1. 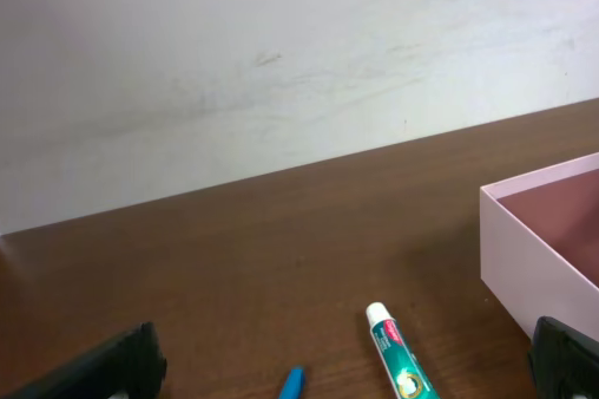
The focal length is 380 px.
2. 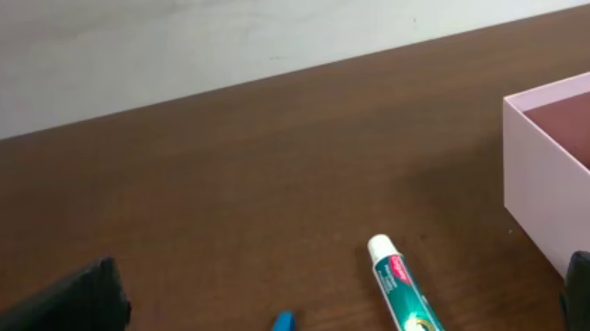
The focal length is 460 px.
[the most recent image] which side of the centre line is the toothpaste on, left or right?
Right

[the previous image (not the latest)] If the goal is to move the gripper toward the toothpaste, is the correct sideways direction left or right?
Right

